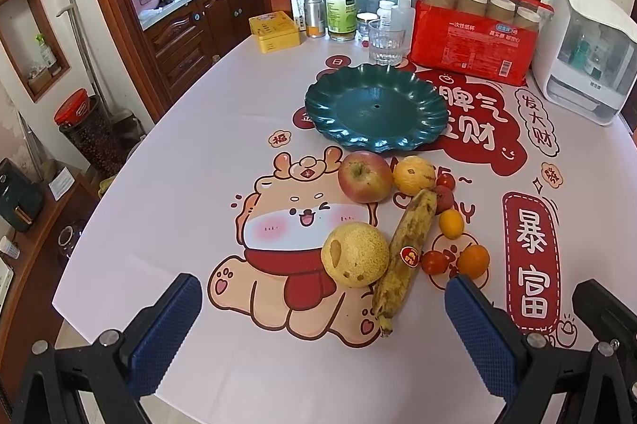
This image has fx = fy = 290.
Q1. Trimming the image from the bottom edge upward, which of the red apple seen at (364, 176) or the round yellow melon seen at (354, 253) stays visible longer?
A1. the red apple

Q2. If the image is covered over from the bottom upward, is the red apple hidden before the round yellow melon?
A2. no

